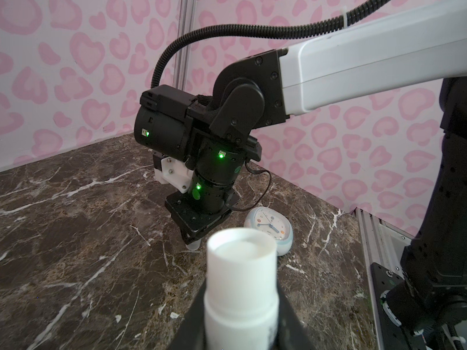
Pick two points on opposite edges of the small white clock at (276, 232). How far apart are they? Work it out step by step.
True size ≈ 10.4 cm
Edge pixels: (251, 210), (291, 245)
Apparent size = √((291 − 251)² + (245 − 210)²) = 53 px
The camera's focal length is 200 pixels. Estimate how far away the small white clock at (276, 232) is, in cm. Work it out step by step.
Depth = focal length × true size / apparent size = 200 × 10.4 / 53 = 39.2 cm
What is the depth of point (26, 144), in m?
0.405
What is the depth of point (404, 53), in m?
0.153
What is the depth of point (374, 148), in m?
0.568
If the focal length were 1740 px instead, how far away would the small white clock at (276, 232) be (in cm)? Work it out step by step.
Depth = focal length × true size / apparent size = 1740 × 10.4 / 53 = 341.4 cm
